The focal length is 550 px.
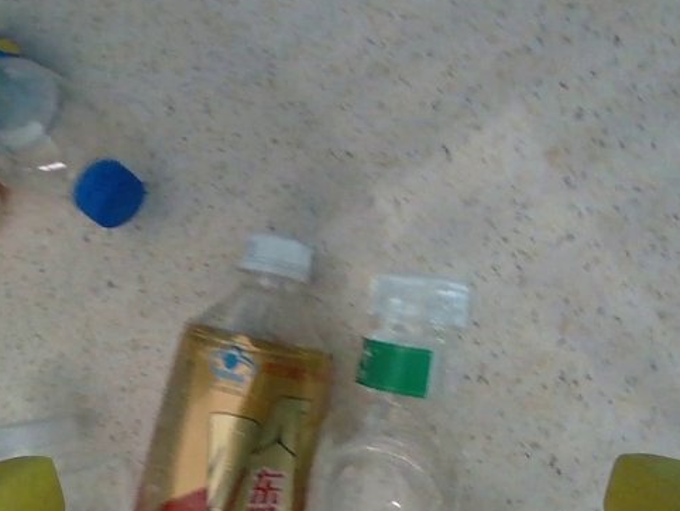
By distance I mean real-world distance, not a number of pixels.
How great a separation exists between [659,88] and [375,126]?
12.4cm

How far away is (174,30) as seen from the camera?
0.31 metres

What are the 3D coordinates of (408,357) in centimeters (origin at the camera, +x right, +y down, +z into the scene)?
(2.6, 3.9, 21.0)

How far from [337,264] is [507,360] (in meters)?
0.09

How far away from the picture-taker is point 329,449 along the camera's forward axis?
0.855 feet

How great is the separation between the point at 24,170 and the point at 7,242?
0.07 meters

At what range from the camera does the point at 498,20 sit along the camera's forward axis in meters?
0.26

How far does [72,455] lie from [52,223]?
0.13 m

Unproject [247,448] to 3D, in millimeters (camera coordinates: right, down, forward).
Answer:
(-35, 73, 204)

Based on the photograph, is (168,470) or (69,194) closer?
(168,470)

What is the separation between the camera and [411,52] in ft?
0.89

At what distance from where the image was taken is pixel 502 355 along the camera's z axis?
24.5 cm

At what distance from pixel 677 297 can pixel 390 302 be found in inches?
4.69

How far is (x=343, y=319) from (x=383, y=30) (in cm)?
14.3

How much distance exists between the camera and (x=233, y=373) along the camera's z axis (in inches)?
8.14

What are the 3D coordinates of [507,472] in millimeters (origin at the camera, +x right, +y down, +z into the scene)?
(73, 95, 239)

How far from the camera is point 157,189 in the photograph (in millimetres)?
300

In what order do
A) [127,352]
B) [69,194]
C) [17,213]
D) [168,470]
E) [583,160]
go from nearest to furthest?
[168,470] → [583,160] → [69,194] → [127,352] → [17,213]

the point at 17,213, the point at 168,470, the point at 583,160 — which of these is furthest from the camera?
the point at 17,213

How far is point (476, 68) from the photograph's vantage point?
26.3cm

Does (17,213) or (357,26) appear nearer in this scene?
(357,26)

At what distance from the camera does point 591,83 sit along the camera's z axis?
0.25 meters

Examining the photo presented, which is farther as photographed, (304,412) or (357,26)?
(357,26)
